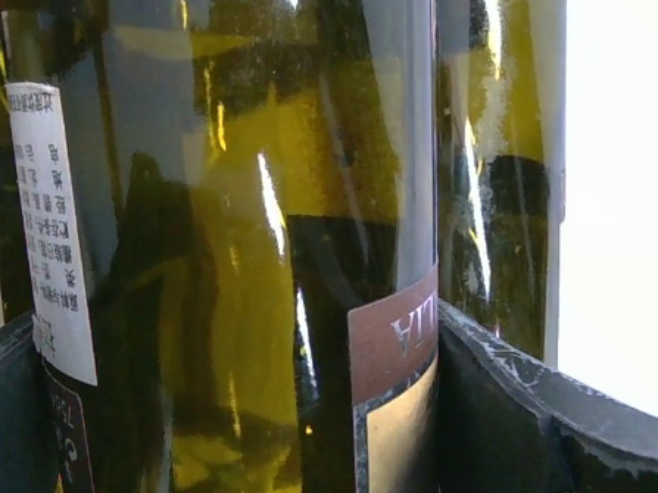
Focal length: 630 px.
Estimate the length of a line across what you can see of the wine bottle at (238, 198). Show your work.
True span ≈ 6.4 cm
Opposite edges: (22, 202), (433, 196)
Apparent span = √((433 - 22)² + (202 - 196)²) = 411 px
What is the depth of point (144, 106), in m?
0.09
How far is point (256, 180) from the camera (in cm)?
8.7
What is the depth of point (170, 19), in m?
0.08
